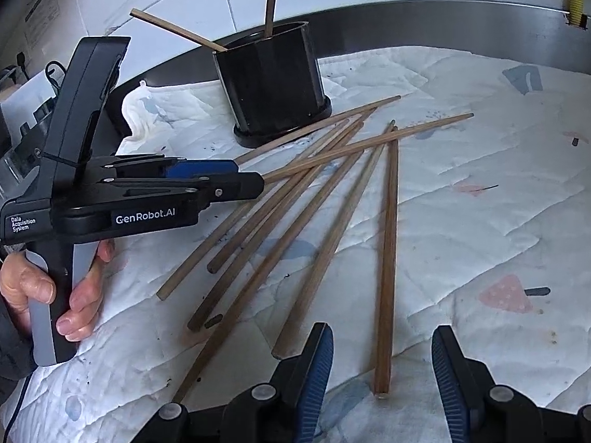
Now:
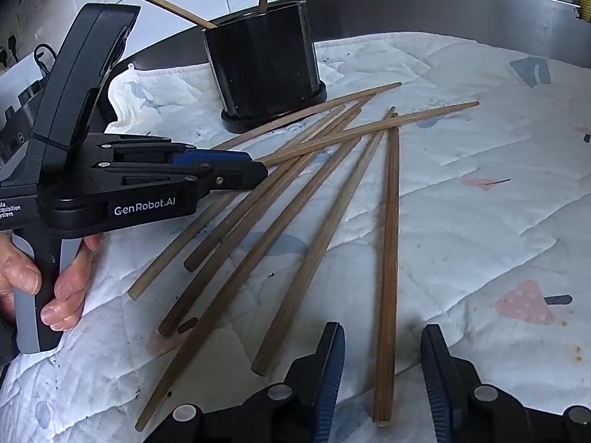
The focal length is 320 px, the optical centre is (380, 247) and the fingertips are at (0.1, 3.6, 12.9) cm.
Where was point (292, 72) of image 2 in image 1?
[298, 89]
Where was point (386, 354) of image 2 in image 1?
[385, 339]
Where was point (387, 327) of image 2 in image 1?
[386, 318]
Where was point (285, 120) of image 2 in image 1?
[294, 135]
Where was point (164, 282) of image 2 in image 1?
[190, 284]
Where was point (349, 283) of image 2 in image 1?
[353, 281]
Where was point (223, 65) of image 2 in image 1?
[233, 82]
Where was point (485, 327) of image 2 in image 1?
[470, 316]
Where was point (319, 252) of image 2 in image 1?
[328, 255]
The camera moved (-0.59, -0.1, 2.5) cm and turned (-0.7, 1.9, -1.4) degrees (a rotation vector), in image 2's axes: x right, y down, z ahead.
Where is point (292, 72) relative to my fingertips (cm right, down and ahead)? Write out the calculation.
Same point in image 1: (298, 89)
Lens distortion: too large to triangulate
Estimated depth ≈ 24.8 cm
Right of the camera ≈ -7.8 cm
Down from the camera ≈ -15.7 cm
Offset = (right, down, depth) - fingertips = (-7.8, -15.7, 24.8) - (0.1, 3.6, 12.9) = (-7.9, -19.3, 11.9) cm
Between the fingers? no
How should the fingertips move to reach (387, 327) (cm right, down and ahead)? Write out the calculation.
Same point in image 1: (386, 318)
Lens distortion: too large to triangulate
Estimated depth ≈ 12.7 cm
Right of the camera = (x - centre x) * depth / focal length = (387 - 380) * 12.7 / 320 = 0.3 cm
Down from the camera = (y - centre y) * depth / focal length = (327 - 247) * 12.7 / 320 = 3.2 cm
Offset = (right, down, depth) - fingertips = (0.3, 3.2, 12.7) - (0.1, 3.6, 12.9) = (0.2, -0.4, -0.2) cm
Between the fingers? yes
